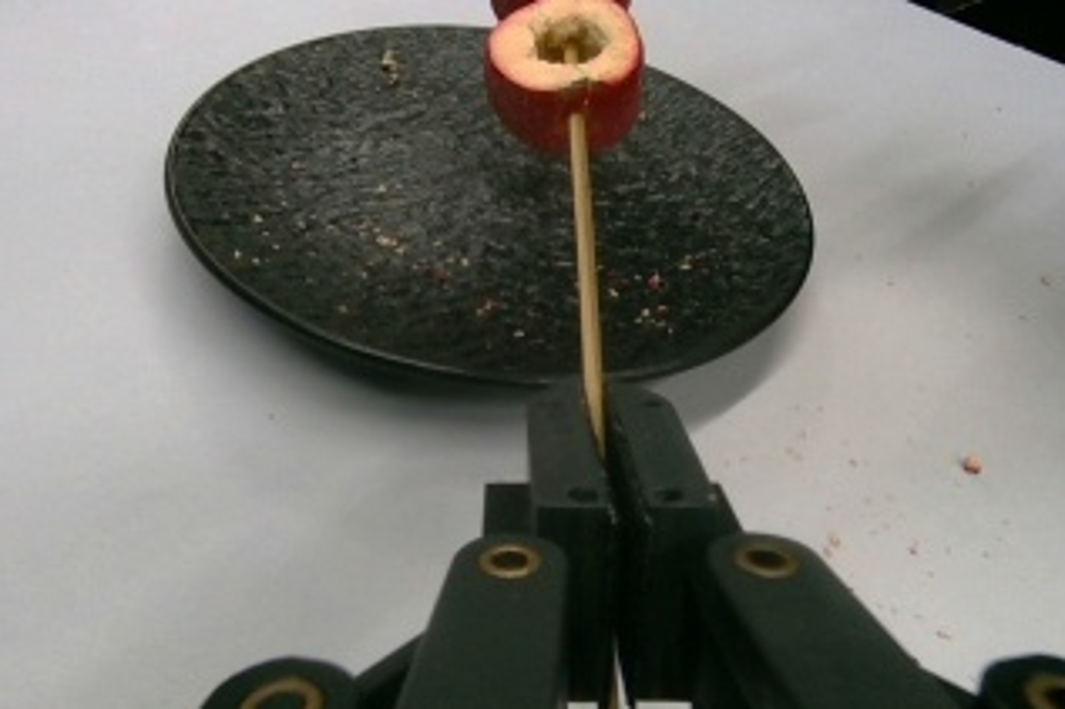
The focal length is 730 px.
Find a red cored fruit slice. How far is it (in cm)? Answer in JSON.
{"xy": [545, 89], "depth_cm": 13.3}
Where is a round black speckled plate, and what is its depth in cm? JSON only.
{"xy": [371, 210], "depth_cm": 23.2}
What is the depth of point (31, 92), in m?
0.277
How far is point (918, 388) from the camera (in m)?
0.224
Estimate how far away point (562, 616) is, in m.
0.064
